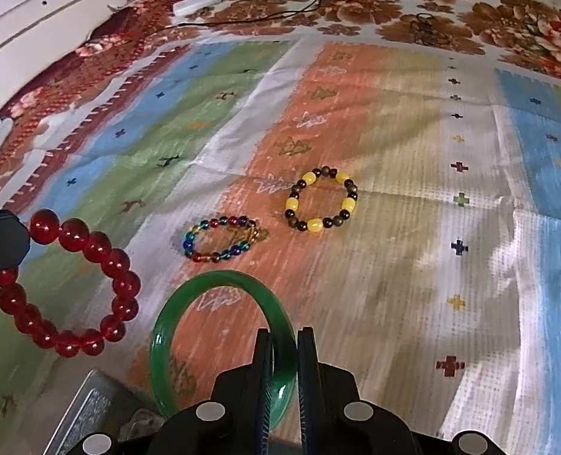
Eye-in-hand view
Q1. For this image, determine the depth of the striped woven bedspread at x=560, y=235. (in cm)
A1. about 27.5 centimeters

Q2. For this image, determine the depth of the point at x=239, y=423. (in cm)
A2. about 7.4 centimeters

Q3. For this image, determine the depth of the point at x=156, y=59. (in cm)
A3. about 69.9 centimeters

Q4. For this image, determine the depth of the point at x=317, y=103. (in cm)
A4. about 48.0 centimeters

Q5. For this image, determine the depth of the point at x=214, y=371. (in cm)
A5. about 24.7 centimeters

Q6. For this image, determine the depth of the point at x=549, y=209. (in cm)
A6. about 30.1 centimeters

Q7. how far the striped woven bedspread at x=560, y=235 from the point at x=214, y=371
(in cm)
A7. about 33.2 centimeters

